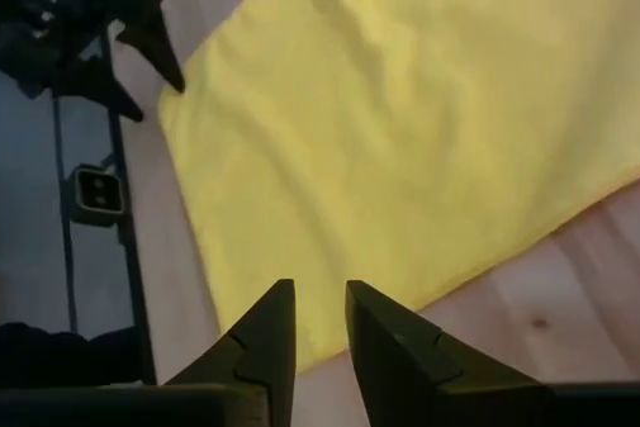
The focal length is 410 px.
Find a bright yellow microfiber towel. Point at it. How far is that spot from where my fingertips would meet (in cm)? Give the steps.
Where the fingertips would meet: pixel (330, 298), depth ≈ 10.9 cm
Bright yellow microfiber towel: pixel (398, 131), depth ≈ 25.0 cm
Ahead = object depth - fingertip depth = 25.0 - 10.9 = 14.1 cm
Right of the fingertips ≈ 5.5 cm
Down from the fingertips ≈ -7.7 cm
Total distance = sqrt(ahead^2 + right^2 + down^2) = sqrt(14.1^2 + 5.5^2 + (-7.7)^2) = 17.0 cm
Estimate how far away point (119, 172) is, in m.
0.425
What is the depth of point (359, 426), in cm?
23.6
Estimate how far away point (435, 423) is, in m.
0.060
